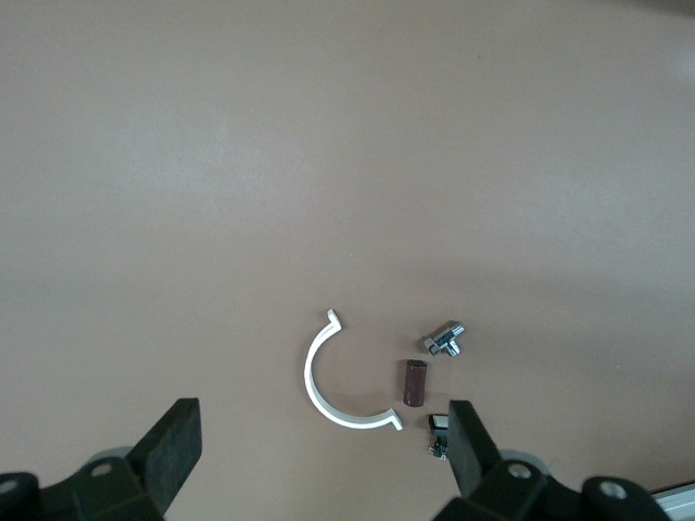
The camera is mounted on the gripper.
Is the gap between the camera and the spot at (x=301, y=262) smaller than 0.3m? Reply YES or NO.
NO
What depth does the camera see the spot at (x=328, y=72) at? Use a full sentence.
Relative to the camera, the spot at (x=328, y=72) sits at a depth of 0.57m.
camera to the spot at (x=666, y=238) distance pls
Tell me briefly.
The camera depth at the spot at (x=666, y=238) is 0.60m.
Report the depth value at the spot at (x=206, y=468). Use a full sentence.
By my estimate, the spot at (x=206, y=468) is 0.63m from the camera.
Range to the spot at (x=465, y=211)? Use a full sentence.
The z-distance from the camera to the spot at (x=465, y=211) is 0.59m.
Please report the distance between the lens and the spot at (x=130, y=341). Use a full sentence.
The spot at (x=130, y=341) has a depth from the camera of 0.61m.
